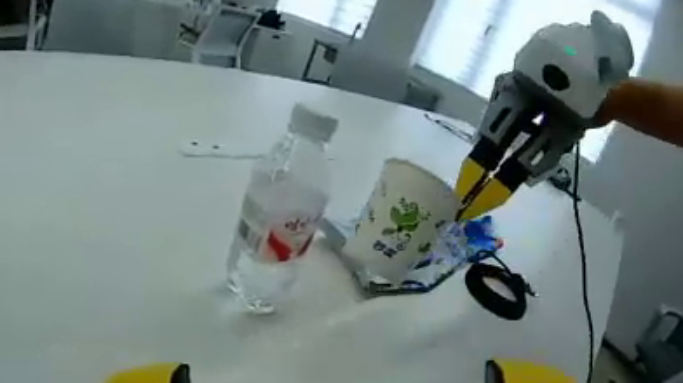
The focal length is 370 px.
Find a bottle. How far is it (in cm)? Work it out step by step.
Pixel: (286, 192)
Opposite edges: (244, 198), (319, 220)
Apparent size = sqrt((319 - 244)^2 + (220 - 198)^2) = 78 px
True size ≈ 5.8 cm
Depth = focal length * true size / apparent size = 370 * 5.8 / 78 = 27.5 cm
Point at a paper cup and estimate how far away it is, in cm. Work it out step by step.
Pixel: (410, 204)
Opposite edges: (377, 273), (427, 173)
Apparent size = sqrt((427 - 377)^2 + (273 - 173)^2) = 112 px
True size ≈ 8.2 cm
Depth = focal length * true size / apparent size = 370 * 8.2 / 112 = 27.1 cm
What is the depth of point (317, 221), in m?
0.279
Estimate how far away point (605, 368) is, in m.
1.754
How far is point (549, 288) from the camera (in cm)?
55.3
